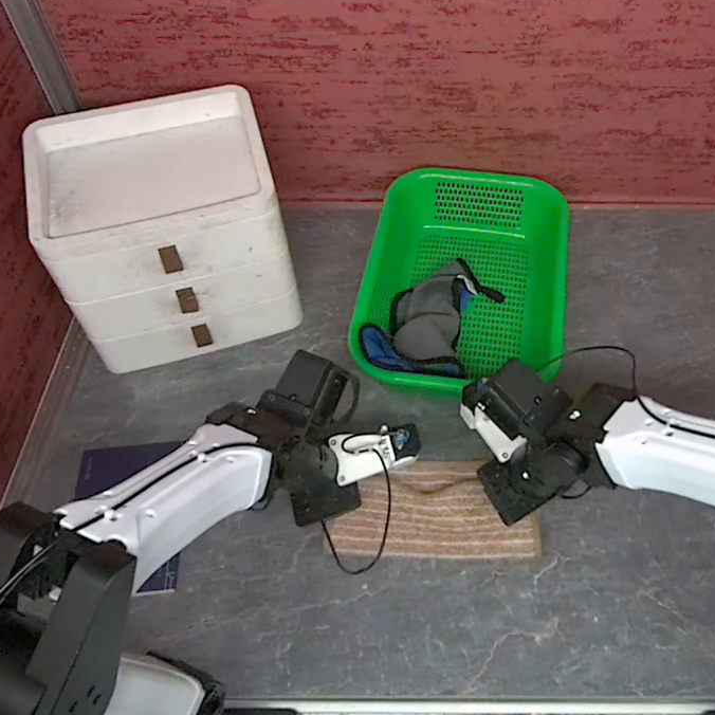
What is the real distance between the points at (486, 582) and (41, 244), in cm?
62.6
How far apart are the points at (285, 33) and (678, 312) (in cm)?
67.6
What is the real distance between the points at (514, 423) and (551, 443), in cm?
5.9
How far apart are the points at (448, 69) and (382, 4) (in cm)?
13.3
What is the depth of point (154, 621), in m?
0.847
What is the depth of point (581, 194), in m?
1.264
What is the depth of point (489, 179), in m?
1.156
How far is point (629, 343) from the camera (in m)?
1.096
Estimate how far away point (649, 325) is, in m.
1.102
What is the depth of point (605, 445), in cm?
62.0
